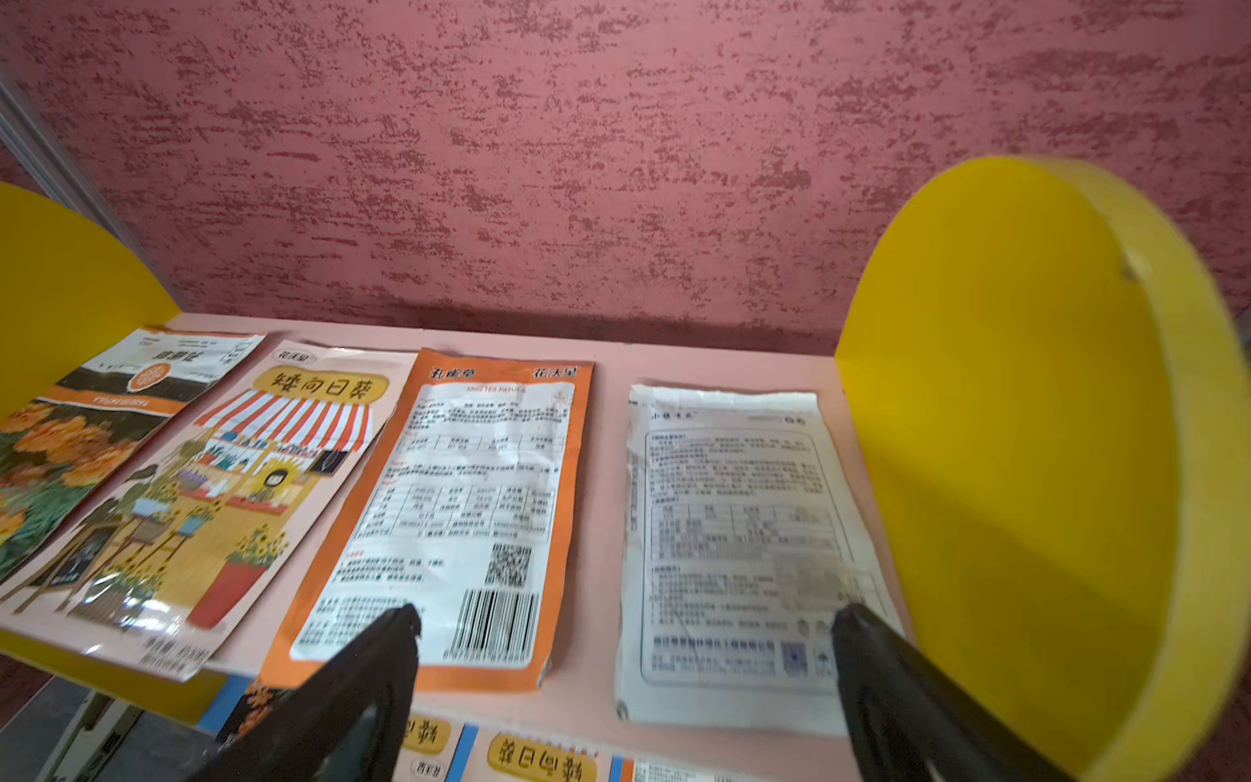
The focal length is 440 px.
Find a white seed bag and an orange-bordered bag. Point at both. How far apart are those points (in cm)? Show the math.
White seed bag: at (738, 541), depth ~ 18.8 cm
Orange-bordered bag: at (466, 515), depth ~ 19.9 cm
Difference in the image plane ~ 12.1 cm
Depth difference = 19.9 - 18.8 = 1.1 cm
Straight-line distance = sqrt(difference in the image plane**2 + depth difference**2) = sqrt(12.1**2 + 1.1**2) = 12.1 cm
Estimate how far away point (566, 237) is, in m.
0.426
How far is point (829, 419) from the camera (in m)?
0.236
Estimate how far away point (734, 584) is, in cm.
17.6
